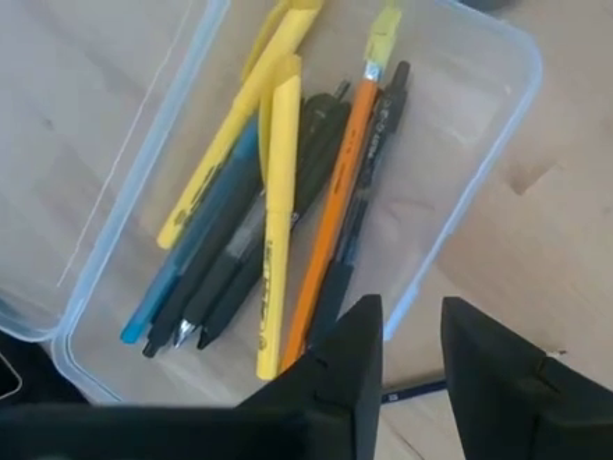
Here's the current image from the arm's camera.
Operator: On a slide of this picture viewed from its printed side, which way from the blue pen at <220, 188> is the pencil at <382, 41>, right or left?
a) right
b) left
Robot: a
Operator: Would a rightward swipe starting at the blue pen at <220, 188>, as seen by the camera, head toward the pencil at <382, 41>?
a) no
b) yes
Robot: b
